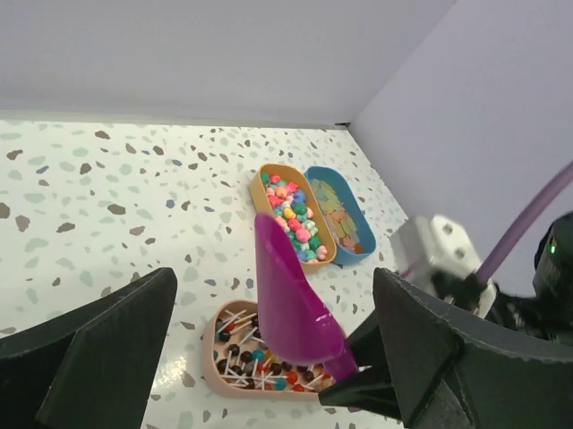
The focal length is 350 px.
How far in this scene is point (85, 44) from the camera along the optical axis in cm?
43.1

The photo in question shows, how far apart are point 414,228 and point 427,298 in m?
0.11

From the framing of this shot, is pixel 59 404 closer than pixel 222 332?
Yes

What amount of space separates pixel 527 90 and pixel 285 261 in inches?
27.87

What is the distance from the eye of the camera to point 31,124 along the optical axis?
1.456 ft

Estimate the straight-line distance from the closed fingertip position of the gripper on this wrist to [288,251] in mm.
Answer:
39

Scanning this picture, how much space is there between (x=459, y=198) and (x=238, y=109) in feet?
1.69

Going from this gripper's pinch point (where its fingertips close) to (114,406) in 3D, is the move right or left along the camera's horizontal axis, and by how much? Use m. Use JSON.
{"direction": "left", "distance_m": 0.041}

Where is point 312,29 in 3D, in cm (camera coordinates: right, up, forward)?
(3.5, 32.4, 59.5)

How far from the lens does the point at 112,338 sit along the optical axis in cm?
9.3

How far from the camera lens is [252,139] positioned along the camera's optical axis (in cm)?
66.8

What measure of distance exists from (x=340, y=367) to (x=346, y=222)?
411 mm

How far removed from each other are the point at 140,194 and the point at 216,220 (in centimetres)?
11.0

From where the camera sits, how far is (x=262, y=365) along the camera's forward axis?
1.343ft

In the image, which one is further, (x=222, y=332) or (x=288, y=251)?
(x=222, y=332)

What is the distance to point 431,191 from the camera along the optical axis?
0.82m

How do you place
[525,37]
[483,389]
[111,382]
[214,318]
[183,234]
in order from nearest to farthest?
[483,389] < [111,382] < [214,318] < [183,234] < [525,37]

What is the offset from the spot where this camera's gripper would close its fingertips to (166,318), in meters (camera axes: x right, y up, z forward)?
(-0.041, -0.015, -0.013)

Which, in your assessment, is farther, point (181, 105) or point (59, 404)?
point (181, 105)

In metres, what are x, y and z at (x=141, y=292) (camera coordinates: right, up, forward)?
(-0.049, -0.024, 0.113)

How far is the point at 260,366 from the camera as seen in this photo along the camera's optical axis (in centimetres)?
40.8

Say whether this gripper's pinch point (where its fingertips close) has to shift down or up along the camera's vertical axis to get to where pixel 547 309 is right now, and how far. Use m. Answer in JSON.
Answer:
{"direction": "down", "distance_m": 0.035}

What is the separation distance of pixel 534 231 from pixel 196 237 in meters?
0.64

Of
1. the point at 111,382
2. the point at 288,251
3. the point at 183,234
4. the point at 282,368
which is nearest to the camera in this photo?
the point at 111,382

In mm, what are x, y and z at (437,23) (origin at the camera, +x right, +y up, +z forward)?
(318, 425, 756)

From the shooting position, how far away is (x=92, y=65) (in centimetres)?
45.9

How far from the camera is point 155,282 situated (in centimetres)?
12.4
